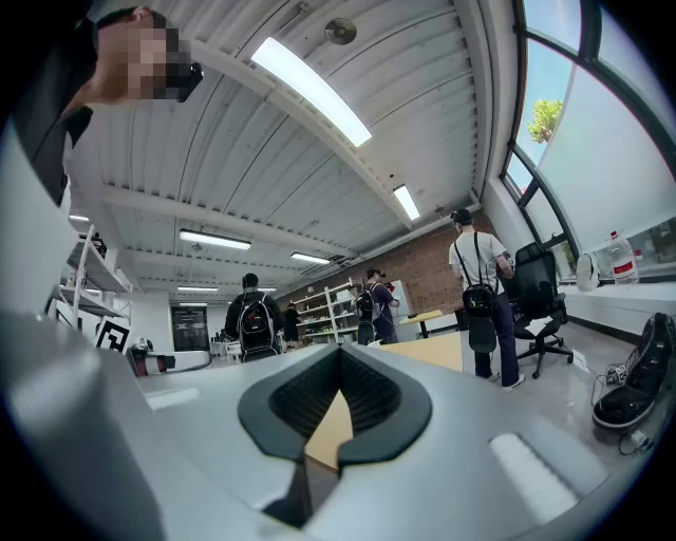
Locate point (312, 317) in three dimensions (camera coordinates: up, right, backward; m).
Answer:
(-1.680, -0.929, -4.861)

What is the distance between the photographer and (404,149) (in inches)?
70.68

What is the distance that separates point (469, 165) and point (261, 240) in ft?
13.965

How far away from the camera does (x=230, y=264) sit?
353.7 cm

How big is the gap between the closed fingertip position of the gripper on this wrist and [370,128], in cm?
212.3

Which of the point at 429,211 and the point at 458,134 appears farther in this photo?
the point at 429,211

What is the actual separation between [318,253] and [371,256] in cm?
149.4

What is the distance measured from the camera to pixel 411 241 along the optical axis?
153.57 inches

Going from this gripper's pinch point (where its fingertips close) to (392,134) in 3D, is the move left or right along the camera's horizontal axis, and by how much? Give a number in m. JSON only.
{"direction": "right", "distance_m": 0.626}

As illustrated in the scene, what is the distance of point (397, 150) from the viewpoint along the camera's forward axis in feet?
5.917

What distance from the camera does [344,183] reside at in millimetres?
2249

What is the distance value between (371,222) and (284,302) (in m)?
3.789

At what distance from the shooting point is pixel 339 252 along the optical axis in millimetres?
4316

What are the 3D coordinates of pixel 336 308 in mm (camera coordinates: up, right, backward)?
(-1309, -149, -4696)

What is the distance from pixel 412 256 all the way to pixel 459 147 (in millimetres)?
2615

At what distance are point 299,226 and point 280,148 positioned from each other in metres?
1.657

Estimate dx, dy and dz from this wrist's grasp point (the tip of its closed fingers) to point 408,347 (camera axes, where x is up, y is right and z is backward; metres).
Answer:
(-0.453, 0.417, -0.763)

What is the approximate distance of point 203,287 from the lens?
3.965 meters

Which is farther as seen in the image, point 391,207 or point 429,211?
point 429,211

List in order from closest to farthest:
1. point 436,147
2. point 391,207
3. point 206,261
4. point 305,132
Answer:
point 305,132, point 436,147, point 391,207, point 206,261

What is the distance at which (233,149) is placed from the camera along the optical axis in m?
1.291

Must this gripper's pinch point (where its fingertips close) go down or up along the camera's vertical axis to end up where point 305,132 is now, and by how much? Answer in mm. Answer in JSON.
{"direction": "up", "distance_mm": 1459}

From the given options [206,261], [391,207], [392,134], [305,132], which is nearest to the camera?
[305,132]

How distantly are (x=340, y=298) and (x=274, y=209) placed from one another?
3.054 meters

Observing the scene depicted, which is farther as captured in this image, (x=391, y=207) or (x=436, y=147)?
(x=391, y=207)

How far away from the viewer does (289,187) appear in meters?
2.072

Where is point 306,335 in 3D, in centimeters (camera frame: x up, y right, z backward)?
(-230.8, -112.4, -486.3)
